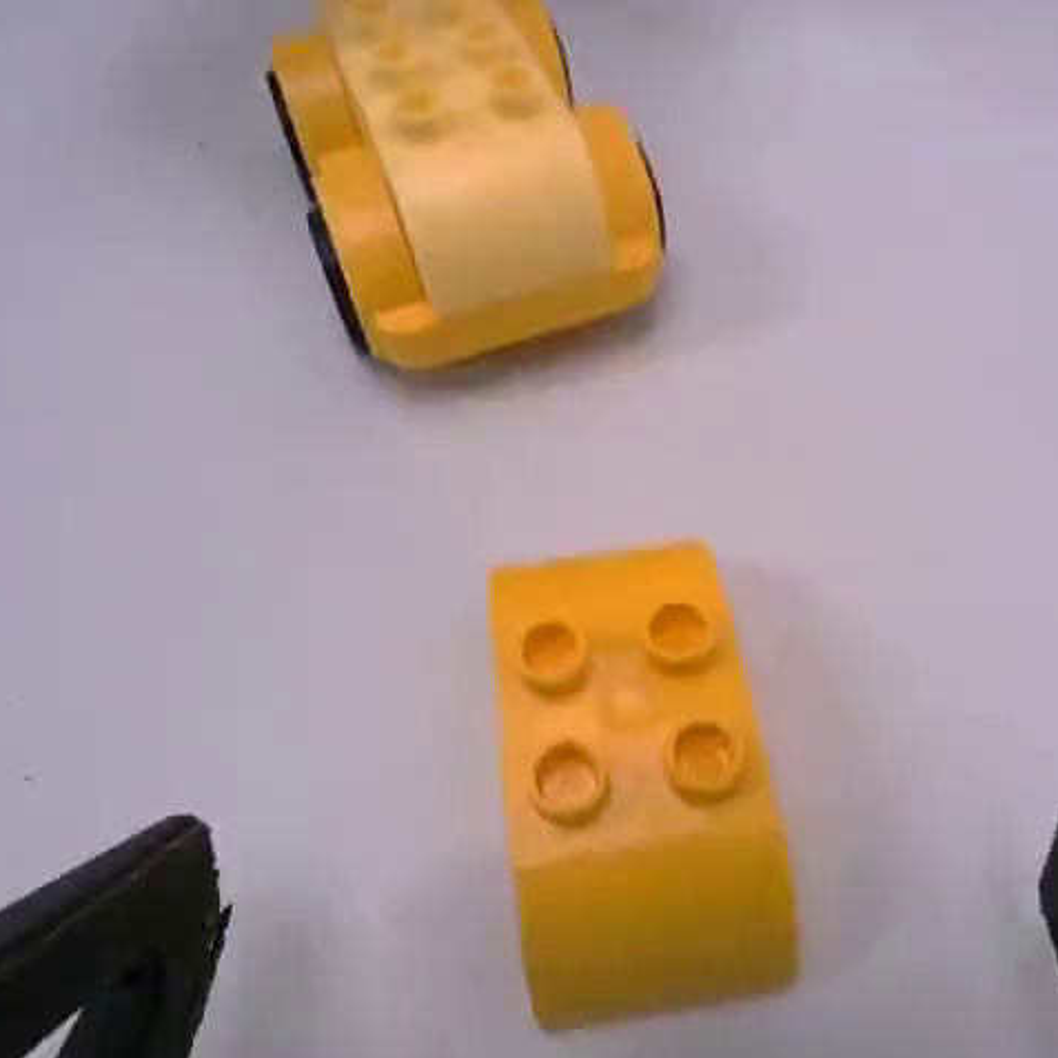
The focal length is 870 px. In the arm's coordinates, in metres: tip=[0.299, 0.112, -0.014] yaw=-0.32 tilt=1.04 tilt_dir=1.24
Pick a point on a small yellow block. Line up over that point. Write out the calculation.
Small yellow block: pixel (631, 777)
Where the gripper would land: (636, 871)
Offset right in the picture ≈ -0.001 m
Offset up in the picture ≈ 0.010 m
Picture right, in the arm's axes = (cos(yaw), sin(yaw)) = (cos(-0.32), sin(-0.32)) = (0.949, -0.315)
Picture up, in the arm's axes = (-sin(yaw), cos(yaw)) = (0.315, 0.949)
Move = offset right · picture right + offset up · picture up = -0.001 · (0.949, -0.315) + 0.010 · (0.315, 0.949) = (0.002, 0.010) m
Goal = tip + move = (0.299, 0.112) + (0.002, 0.010) = (0.301, 0.122) m
Length of the move = √(0.002² + 0.010²) = 0.010 m
Lined up already (within 0.02 m)? 0.010 < 0.02, so yes
